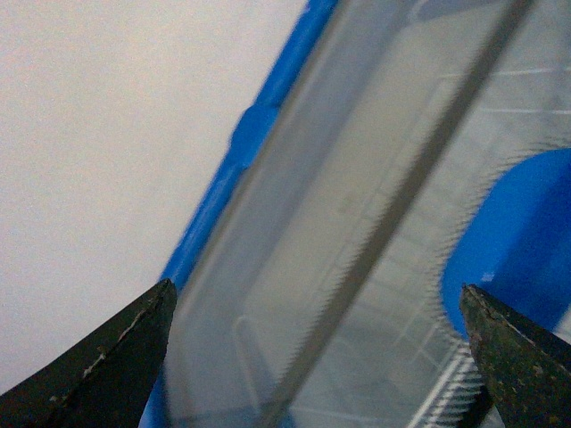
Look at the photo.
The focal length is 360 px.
how far r the fingers from the handle at <526, 224> 61 millimetres
